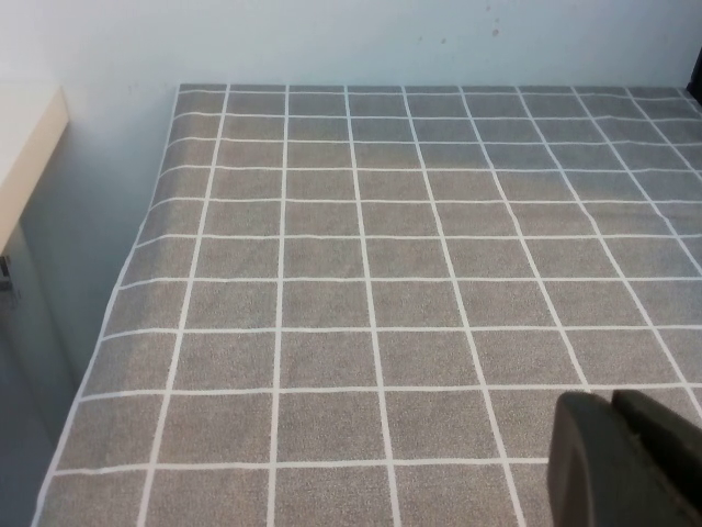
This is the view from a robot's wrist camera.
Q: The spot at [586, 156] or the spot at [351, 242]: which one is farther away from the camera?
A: The spot at [586, 156] is the more distant one.
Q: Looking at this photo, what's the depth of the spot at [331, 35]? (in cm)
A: Estimated at 61.4 cm.
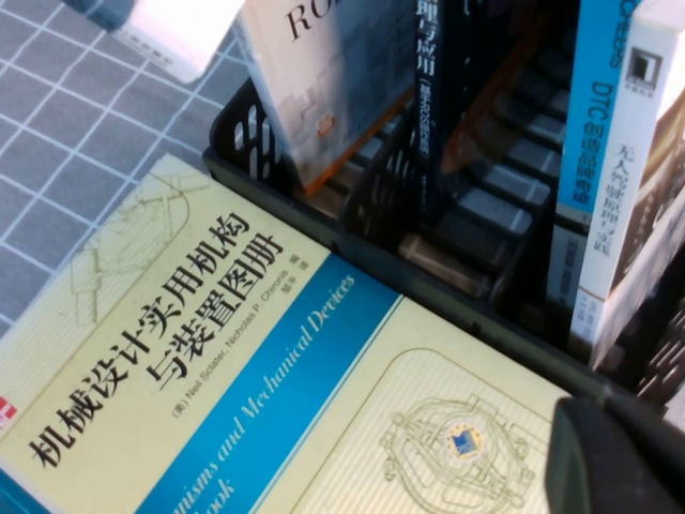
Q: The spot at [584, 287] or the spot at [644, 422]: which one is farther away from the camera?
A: The spot at [584, 287] is the more distant one.
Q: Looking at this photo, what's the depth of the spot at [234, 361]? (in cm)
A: Estimated at 31.7 cm.
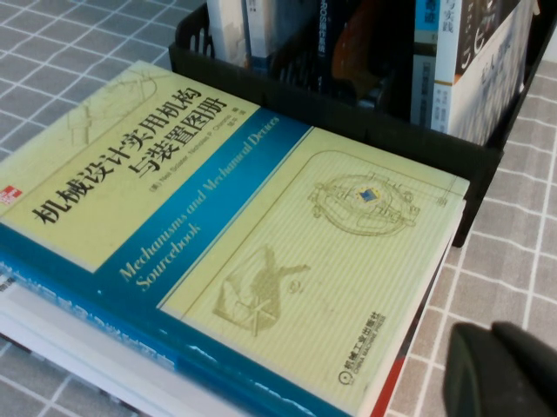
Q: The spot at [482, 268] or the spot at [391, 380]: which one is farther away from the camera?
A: The spot at [482, 268] is the more distant one.
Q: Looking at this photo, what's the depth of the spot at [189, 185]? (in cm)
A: Estimated at 33.4 cm.
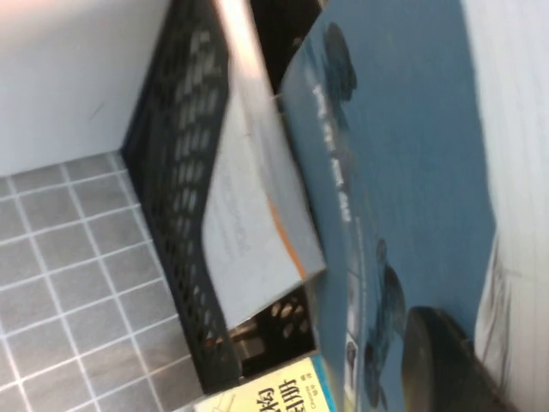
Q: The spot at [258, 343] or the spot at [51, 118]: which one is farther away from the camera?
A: The spot at [258, 343] is the more distant one.
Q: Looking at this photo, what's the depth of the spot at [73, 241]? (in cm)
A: Estimated at 50.2 cm.
